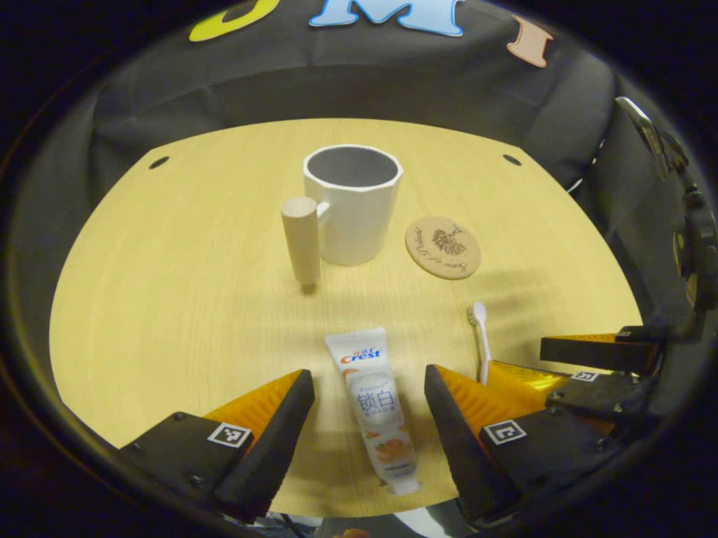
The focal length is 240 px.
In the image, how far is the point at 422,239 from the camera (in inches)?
10.88

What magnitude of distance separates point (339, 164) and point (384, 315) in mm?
176

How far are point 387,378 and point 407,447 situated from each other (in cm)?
6.7

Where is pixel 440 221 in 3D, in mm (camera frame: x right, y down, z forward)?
(108, -73, 299)

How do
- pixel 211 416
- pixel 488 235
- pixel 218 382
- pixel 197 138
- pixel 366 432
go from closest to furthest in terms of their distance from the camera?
pixel 211 416
pixel 366 432
pixel 218 382
pixel 488 235
pixel 197 138

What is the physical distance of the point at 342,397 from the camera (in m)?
0.171

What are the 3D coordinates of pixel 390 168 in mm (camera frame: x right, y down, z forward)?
(29, -107, 203)

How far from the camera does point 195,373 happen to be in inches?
6.41

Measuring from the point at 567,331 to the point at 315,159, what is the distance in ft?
1.249

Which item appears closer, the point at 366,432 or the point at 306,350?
the point at 366,432

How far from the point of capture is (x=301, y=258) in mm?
174

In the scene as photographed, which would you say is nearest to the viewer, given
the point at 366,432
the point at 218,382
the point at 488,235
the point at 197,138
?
the point at 366,432

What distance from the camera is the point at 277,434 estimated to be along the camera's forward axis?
74mm

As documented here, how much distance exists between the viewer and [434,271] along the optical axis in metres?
0.249

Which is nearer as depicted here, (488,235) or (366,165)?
(366,165)

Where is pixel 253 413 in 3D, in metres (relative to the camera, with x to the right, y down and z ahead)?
(-0.052, 0.079, 0.086)

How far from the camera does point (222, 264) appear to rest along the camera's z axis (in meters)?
0.234

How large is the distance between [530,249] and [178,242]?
50.1cm

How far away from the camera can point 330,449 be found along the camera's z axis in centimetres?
14.0

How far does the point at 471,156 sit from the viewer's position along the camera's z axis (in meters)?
0.455

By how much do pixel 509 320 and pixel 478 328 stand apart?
0.046 m

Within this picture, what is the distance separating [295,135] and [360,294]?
445mm

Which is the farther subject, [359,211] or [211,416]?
[359,211]
